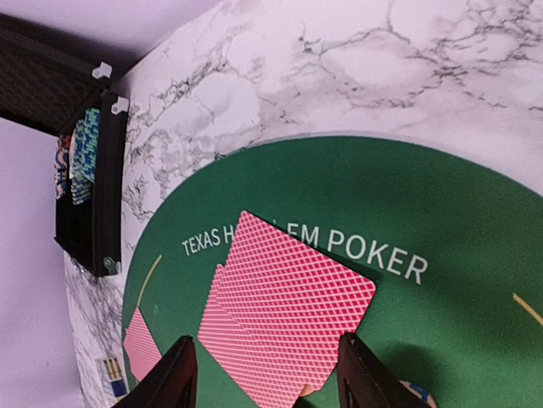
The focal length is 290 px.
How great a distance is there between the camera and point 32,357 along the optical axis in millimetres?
507

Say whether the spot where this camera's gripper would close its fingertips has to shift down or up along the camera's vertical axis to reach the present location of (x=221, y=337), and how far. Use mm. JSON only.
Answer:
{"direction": "down", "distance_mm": 36}

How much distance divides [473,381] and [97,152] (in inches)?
13.89

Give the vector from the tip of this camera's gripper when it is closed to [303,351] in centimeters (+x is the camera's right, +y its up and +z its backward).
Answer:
(1.8, -2.2, -3.8)

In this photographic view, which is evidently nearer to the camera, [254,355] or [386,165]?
[386,165]

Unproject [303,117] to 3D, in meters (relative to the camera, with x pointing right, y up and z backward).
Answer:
(0.020, 0.044, -0.147)

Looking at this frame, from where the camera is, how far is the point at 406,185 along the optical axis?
0.110 m

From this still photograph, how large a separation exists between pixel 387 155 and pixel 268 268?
0.083 meters

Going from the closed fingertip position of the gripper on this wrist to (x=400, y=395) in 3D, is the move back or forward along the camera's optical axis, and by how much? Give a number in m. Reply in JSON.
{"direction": "back", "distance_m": 0.039}

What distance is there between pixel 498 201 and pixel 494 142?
0.075 feet

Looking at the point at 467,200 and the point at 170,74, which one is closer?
the point at 467,200

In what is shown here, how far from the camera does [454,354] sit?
90 millimetres

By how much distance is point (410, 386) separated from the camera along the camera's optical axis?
0.099 m

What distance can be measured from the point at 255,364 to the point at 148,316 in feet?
0.477

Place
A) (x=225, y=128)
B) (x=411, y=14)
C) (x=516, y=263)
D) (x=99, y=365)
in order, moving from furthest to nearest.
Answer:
(x=99, y=365)
(x=225, y=128)
(x=411, y=14)
(x=516, y=263)

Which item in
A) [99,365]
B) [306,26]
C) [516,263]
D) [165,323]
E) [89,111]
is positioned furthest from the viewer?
[99,365]

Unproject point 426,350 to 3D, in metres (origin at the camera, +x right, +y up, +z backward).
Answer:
(0.067, -0.062, -0.098)

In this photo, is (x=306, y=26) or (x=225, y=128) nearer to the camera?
(x=306, y=26)

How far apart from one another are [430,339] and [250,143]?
140 mm

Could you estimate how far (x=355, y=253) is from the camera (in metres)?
0.124

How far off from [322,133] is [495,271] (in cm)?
10.0

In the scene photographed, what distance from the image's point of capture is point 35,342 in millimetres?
518

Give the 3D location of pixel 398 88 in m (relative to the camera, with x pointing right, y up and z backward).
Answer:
(0.059, 0.050, -0.114)

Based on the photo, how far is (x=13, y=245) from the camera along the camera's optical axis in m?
0.493

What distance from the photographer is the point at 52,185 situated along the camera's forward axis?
567mm

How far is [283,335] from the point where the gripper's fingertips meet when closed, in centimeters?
5.2

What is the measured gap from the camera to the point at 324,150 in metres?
0.136
